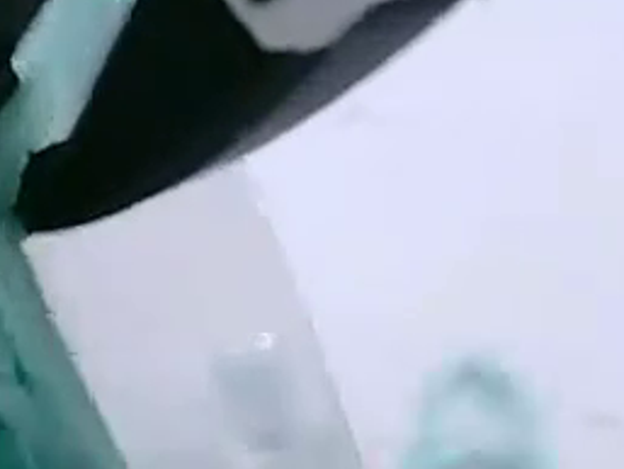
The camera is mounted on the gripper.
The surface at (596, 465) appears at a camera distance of 13.6in.
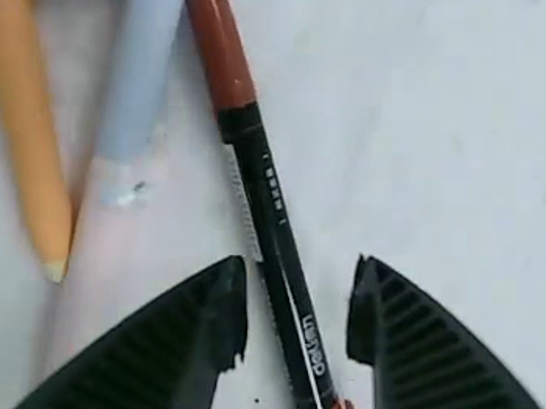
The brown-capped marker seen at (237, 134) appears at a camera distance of 6.1in.
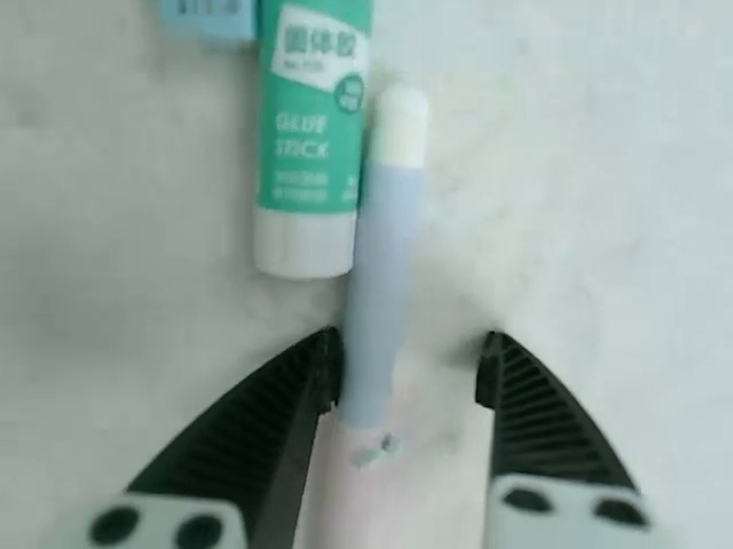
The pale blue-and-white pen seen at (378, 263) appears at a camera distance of 4.5in.
